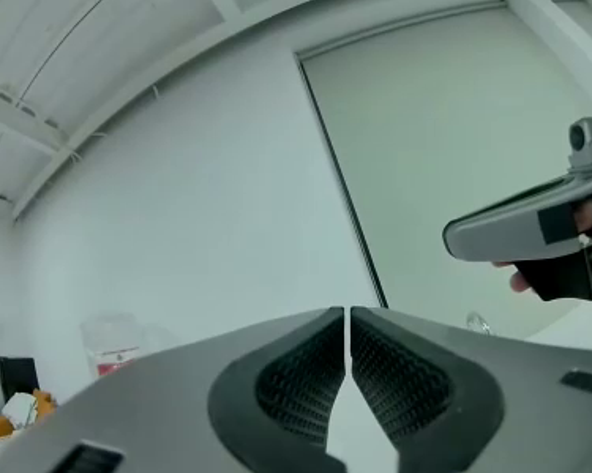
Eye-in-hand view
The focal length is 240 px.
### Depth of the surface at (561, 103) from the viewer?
64.6 cm

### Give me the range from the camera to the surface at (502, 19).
78.0 cm

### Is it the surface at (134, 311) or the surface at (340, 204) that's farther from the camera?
the surface at (134, 311)

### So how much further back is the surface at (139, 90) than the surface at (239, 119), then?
24.6 cm

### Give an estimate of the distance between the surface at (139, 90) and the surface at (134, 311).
141.0 cm

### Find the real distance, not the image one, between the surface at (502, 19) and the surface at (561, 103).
75.4 cm

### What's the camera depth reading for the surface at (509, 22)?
76.2 cm

